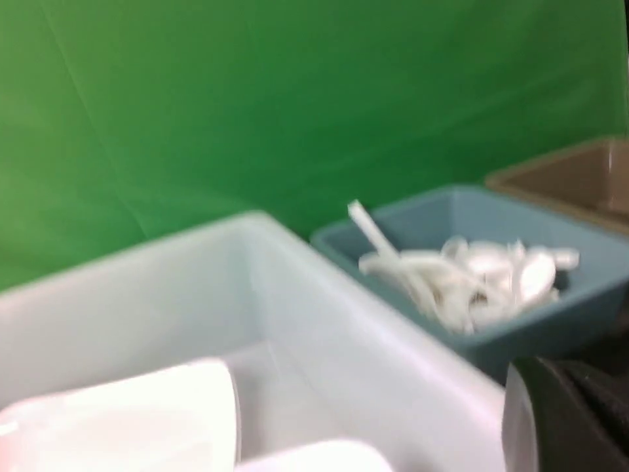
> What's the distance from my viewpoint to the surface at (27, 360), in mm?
It's 577 millimeters away.
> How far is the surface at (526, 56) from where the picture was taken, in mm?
Maybe 736 millimeters.
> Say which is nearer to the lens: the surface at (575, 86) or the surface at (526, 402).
Closer: the surface at (526, 402)
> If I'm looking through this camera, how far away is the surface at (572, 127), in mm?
799 millimeters, roughly.
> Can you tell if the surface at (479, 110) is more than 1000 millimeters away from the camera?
no
